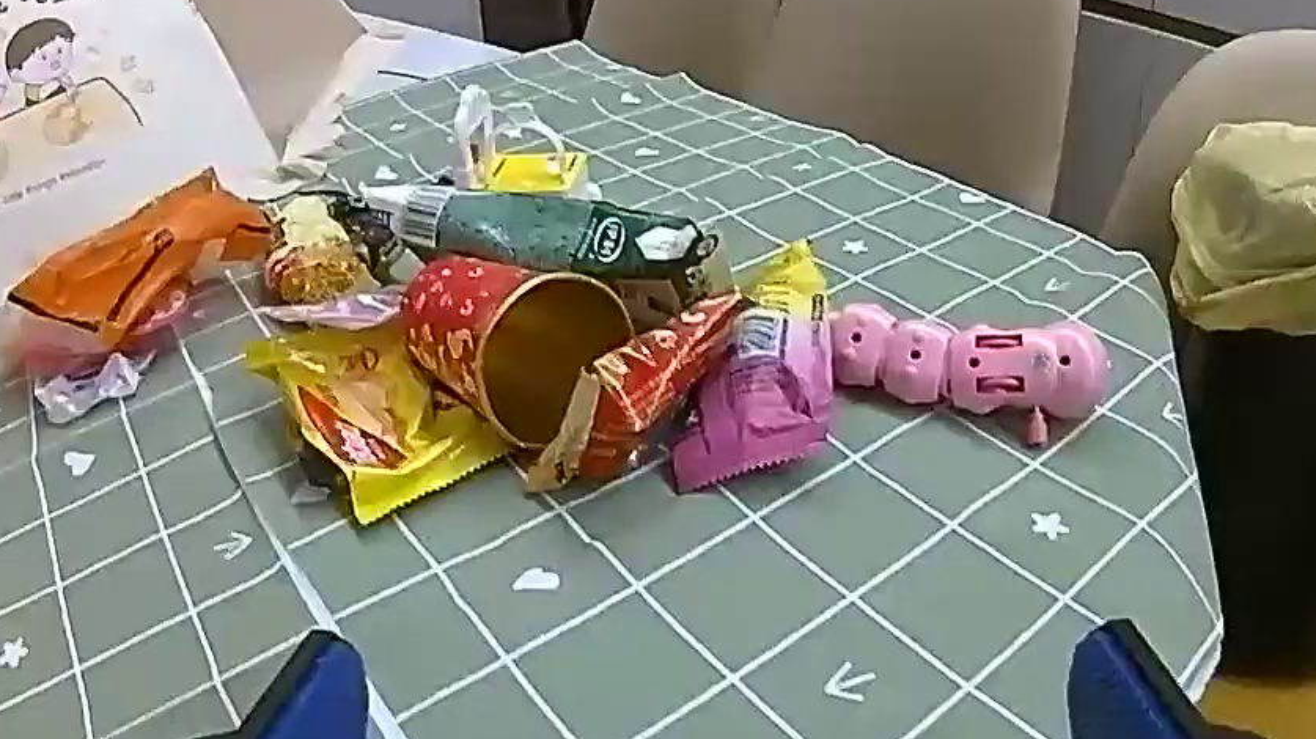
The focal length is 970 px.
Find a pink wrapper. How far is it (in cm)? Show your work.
Location: (763, 403)
Edges: (696, 401), (832, 389)
Apparent span = √((832 - 696)² + (401 - 389)²) = 137 px
True span ≈ 5.0 cm
Distance = focal length · true span / apparent span = 970 · 5.0 / 137 = 35.4 cm
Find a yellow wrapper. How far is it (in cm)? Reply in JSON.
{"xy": [395, 439], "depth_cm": 36.5}
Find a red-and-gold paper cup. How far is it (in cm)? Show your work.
Location: (508, 340)
Edges: (457, 391), (548, 273)
Apparent span = √((548 - 457)² + (391 - 273)²) = 149 px
True span ≈ 5.4 cm
Distance = focal length · true span / apparent span = 970 · 5.4 / 149 = 35.2 cm
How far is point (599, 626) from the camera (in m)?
0.294
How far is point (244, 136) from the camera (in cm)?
60.4
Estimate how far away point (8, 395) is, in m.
0.409
